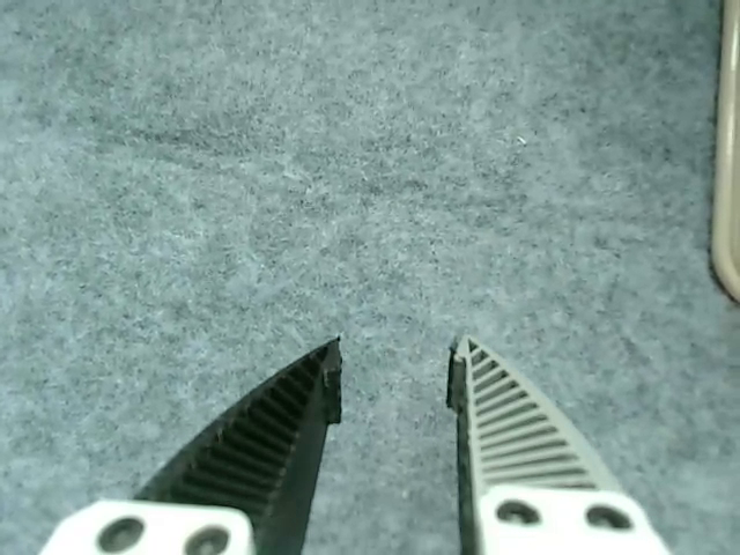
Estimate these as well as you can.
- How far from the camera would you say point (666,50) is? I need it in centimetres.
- 15 centimetres
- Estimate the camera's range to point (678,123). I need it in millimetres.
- 146 millimetres
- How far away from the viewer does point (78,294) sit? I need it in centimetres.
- 15 centimetres
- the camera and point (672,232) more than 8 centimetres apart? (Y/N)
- Y
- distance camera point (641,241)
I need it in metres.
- 0.14 metres
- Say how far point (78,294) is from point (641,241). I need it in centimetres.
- 15 centimetres
